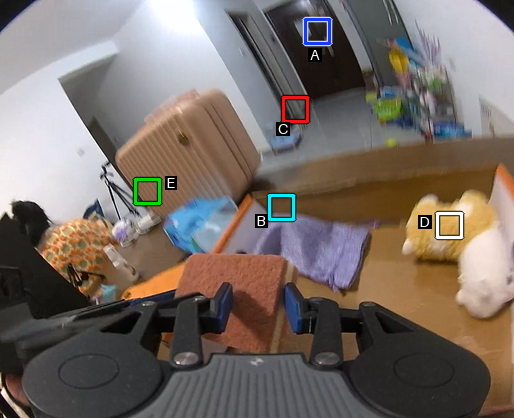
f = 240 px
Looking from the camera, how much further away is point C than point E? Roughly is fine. about 2.98 metres
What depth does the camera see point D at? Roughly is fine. about 0.16 metres
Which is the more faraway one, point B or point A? point A
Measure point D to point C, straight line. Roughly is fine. about 3.94 metres
